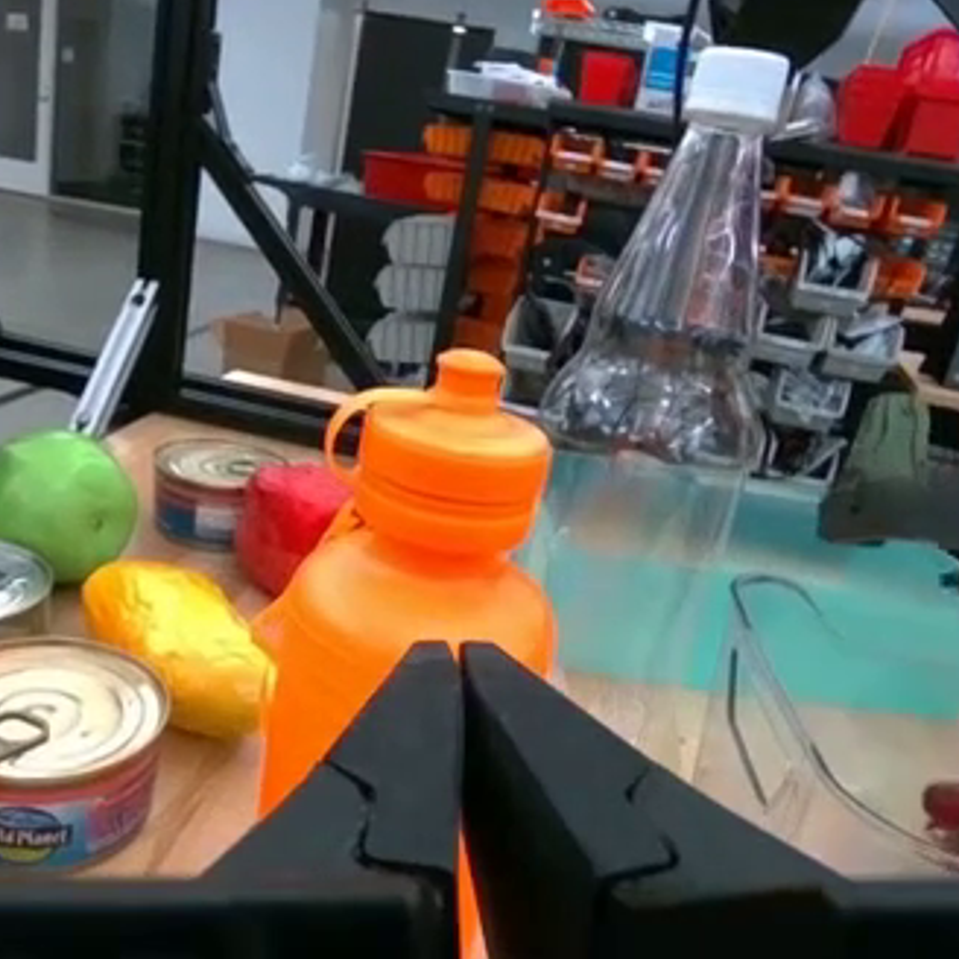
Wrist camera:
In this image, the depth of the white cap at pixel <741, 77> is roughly 32cm.
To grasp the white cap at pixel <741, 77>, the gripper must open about 3cm.
